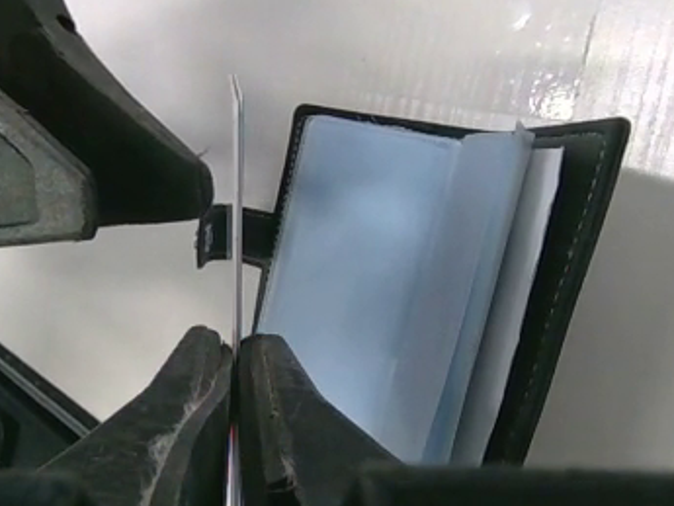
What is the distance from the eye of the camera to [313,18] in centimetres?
28.1

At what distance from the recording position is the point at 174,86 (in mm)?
329

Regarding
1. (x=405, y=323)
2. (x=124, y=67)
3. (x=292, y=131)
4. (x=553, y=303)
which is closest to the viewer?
(x=553, y=303)

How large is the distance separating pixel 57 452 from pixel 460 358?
26.7 centimetres

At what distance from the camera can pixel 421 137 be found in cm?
24.0

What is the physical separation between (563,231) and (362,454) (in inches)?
3.40

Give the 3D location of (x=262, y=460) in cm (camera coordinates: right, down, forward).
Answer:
(-0.8, 2.2, 8.3)

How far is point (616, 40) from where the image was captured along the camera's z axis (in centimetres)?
21.1

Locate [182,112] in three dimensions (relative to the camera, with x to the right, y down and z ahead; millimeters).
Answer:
(-67, -60, 325)

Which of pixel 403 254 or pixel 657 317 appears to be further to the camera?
pixel 403 254

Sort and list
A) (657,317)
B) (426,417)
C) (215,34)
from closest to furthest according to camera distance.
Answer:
(426,417)
(657,317)
(215,34)

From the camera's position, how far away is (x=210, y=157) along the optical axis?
312mm

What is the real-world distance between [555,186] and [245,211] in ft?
0.487

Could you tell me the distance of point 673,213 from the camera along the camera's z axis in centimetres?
19.9

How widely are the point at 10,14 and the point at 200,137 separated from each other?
110mm

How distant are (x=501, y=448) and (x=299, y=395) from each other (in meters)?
0.069

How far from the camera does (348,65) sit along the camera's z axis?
26.9 cm

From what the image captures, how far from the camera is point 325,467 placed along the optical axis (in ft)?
0.265

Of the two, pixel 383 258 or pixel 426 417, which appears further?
pixel 383 258

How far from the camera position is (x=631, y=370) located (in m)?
0.202

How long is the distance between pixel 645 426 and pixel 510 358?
0.196 feet

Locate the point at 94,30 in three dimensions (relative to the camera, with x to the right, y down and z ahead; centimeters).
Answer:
(-12.2, -11.3, 37.6)

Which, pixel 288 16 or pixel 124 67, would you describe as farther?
pixel 124 67
